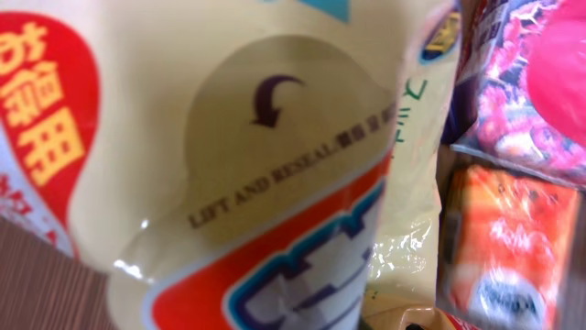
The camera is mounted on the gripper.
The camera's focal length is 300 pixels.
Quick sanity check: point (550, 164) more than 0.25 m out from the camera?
No.

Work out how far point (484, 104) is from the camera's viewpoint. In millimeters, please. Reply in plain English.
Point (484, 104) sits 138 mm from the camera.

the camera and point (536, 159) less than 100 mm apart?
No.

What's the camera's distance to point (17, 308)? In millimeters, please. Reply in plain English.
From where the picture was taken, point (17, 308) is about 217 mm away.

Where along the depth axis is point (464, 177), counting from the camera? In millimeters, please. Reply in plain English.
Relative to the camera, point (464, 177) sits at a depth of 167 mm.

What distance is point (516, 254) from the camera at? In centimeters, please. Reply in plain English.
The distance between the lens and point (516, 254) is 15.5 cm.

